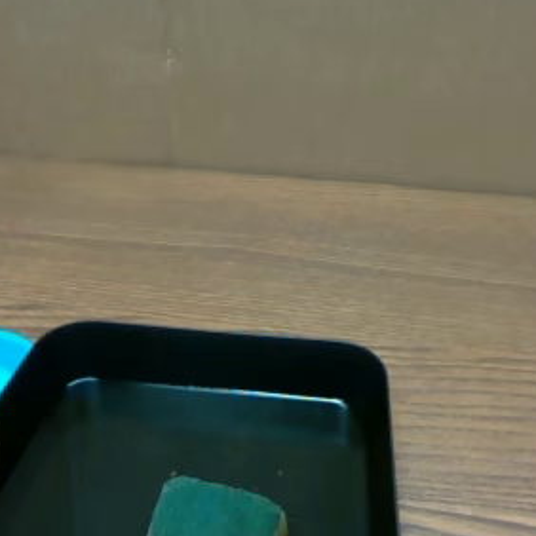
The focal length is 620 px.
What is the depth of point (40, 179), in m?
0.614
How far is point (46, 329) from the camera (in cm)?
40.4
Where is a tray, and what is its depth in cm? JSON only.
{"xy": [134, 405], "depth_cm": 33.7}
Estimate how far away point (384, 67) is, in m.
0.578
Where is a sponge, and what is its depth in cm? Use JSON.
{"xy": [206, 510], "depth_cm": 25.5}
